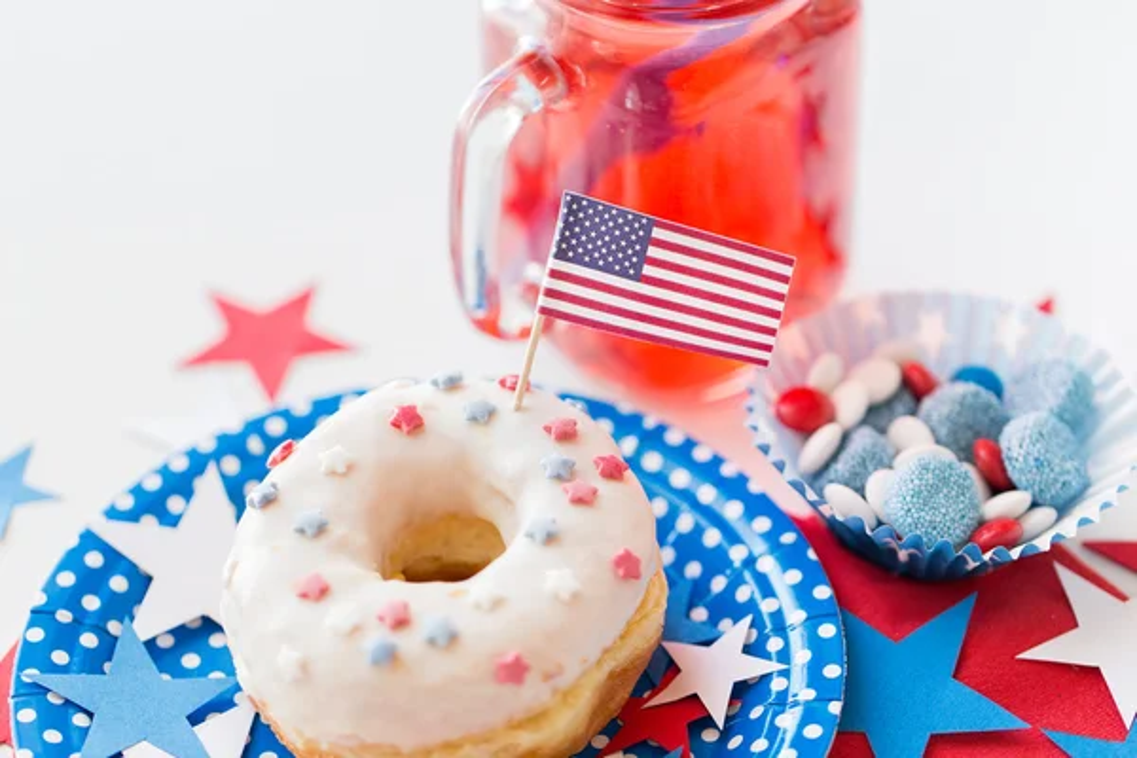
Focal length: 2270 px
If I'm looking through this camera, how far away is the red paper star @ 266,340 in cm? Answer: It's about 44.6 cm away.
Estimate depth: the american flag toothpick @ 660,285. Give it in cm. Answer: Looks like 36.9 cm.
